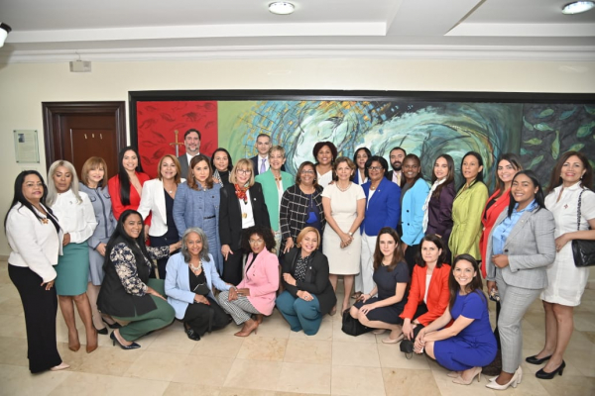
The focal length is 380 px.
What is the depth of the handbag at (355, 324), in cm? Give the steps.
Edge pixels: (345, 310), (369, 331)
Real size ≈ 28.2 cm
Size in pixels = √((369 − 345)² + (331 − 310)²) = 32 px
Distance = focal length × real size / size in pixels = 380 × 28.2 / 32 = 334.9 cm
